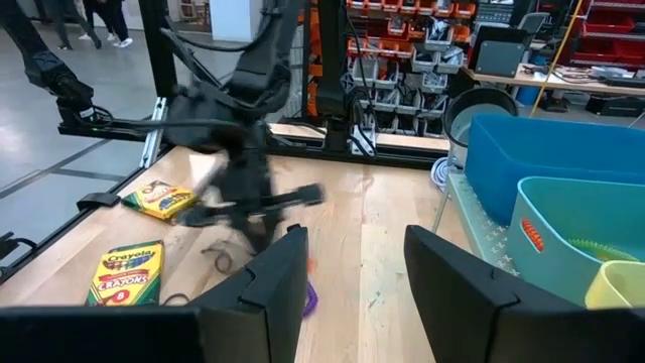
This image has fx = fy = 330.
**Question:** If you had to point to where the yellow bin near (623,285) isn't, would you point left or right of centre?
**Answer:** Left.

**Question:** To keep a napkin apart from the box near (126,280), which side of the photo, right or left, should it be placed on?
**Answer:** Right.

